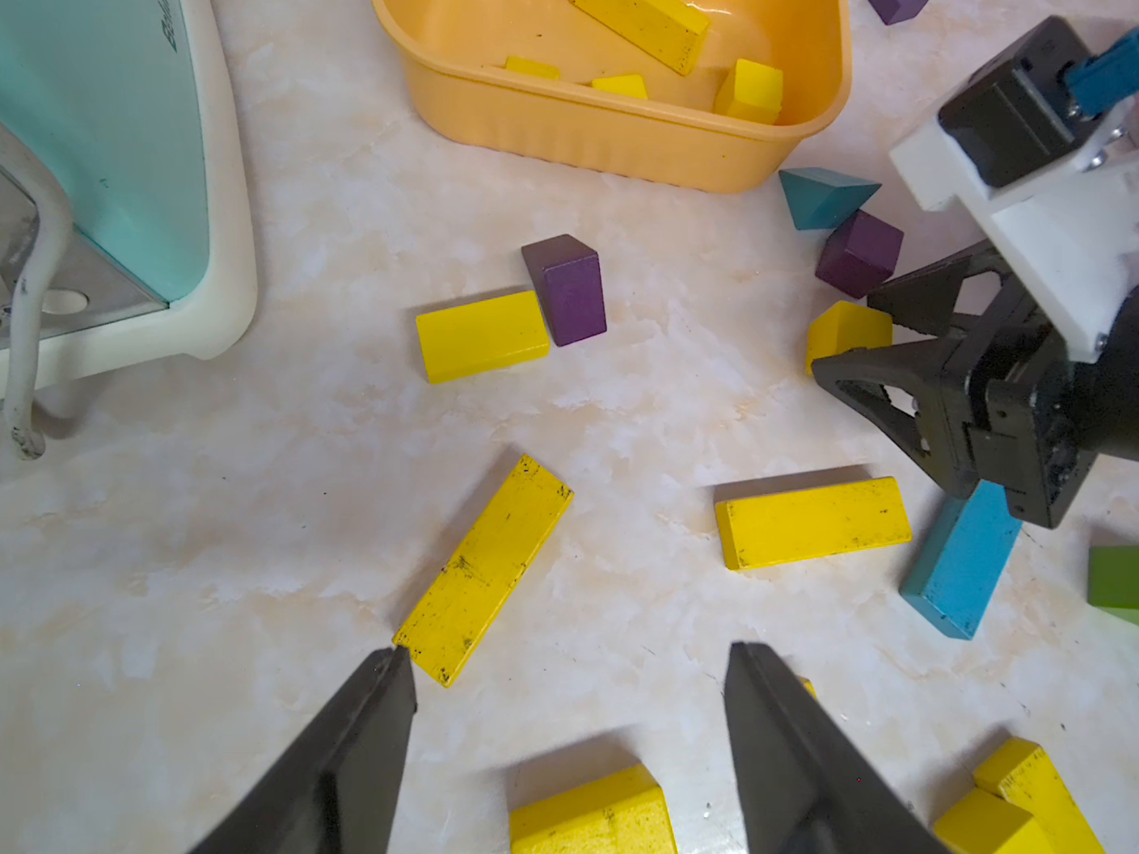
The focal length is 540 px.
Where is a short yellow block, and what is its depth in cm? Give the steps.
Pixel: (594, 825)
Edges: (510, 820), (670, 820)
Span in pixels = 670 - 510 = 160 px
Physical span ~ 6.0 cm
Distance = focal length * physical span / span in pixels = 540 * 6.0 / 160 = 20.2 cm
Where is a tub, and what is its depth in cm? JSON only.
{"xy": [580, 131], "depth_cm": 28.0}
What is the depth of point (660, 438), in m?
0.27
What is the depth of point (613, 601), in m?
0.25
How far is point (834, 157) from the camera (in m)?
0.35
